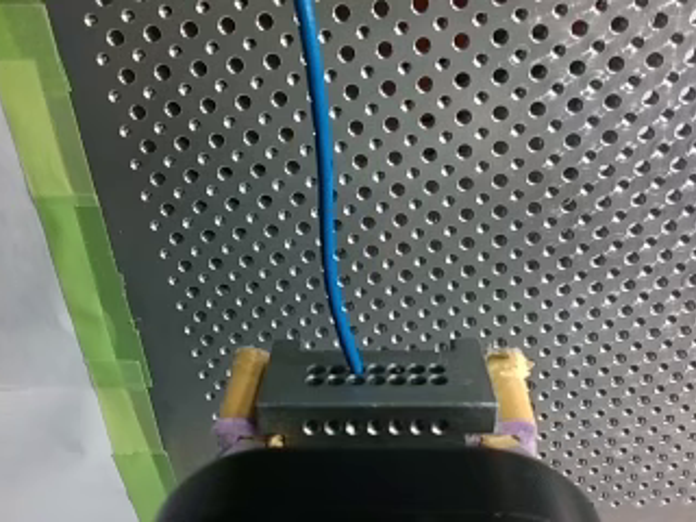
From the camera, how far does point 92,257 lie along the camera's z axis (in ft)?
1.388

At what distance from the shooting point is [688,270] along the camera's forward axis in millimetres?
405

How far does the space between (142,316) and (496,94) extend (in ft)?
0.881

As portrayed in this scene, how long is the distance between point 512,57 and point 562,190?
8.4 centimetres

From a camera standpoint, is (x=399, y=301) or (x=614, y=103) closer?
(x=614, y=103)

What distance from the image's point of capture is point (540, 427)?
47.9 cm

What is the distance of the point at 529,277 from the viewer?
0.413m

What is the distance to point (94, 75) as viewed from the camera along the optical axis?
36.3cm

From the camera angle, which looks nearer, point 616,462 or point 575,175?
point 575,175

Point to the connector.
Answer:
(375, 396)

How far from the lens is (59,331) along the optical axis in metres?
0.457

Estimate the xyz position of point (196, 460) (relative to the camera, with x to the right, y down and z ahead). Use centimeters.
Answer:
(-11.8, 15.6, 51.5)

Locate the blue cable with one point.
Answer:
(327, 185)

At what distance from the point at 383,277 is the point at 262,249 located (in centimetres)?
7.9

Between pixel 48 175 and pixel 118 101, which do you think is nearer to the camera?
pixel 118 101

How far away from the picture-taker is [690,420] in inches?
18.44

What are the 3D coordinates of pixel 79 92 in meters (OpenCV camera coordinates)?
(-0.147, -0.092, 0.369)

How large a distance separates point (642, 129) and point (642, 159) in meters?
0.017

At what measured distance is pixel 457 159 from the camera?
1.235 ft
